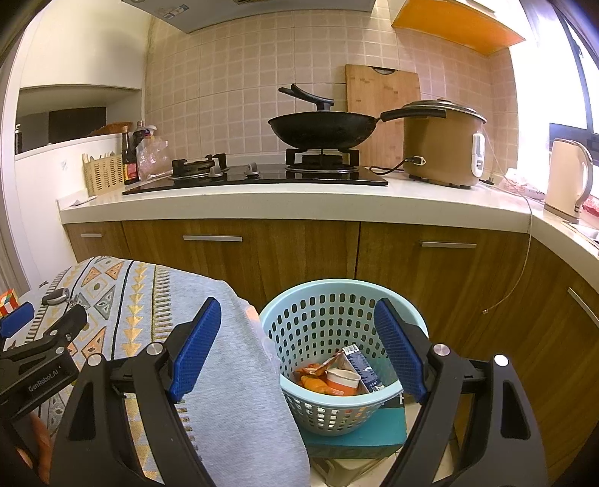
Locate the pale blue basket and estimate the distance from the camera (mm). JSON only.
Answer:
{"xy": [338, 406], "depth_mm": 211}

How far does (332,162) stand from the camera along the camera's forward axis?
2.129 ft

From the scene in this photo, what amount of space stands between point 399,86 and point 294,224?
0.788m

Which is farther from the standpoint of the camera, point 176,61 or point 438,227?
point 176,61

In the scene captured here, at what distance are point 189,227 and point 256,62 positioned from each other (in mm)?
804

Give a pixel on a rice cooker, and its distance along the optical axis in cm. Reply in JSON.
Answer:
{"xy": [440, 145], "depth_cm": 48.8}

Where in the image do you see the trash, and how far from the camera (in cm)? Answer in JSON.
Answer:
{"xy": [334, 376], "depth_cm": 39.5}

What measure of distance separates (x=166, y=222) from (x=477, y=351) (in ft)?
3.202

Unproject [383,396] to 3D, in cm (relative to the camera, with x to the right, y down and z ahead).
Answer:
(9.7, 17.7, 21.4)

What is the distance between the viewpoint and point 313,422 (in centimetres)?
30.9

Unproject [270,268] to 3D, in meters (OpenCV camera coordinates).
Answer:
(-0.061, 0.053, 0.488)

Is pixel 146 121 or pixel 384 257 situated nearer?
pixel 384 257

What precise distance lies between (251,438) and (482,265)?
56.1 centimetres

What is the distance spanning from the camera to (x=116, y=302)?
0.274 meters

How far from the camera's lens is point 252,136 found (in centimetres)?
91.3

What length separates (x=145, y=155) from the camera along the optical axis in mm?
837

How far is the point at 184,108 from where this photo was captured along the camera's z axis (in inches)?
34.33

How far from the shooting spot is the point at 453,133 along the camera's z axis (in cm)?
45.3

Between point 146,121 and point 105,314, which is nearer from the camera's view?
point 105,314

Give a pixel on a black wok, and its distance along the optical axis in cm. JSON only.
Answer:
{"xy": [323, 130], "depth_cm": 52.1}

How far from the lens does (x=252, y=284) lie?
0.512 meters
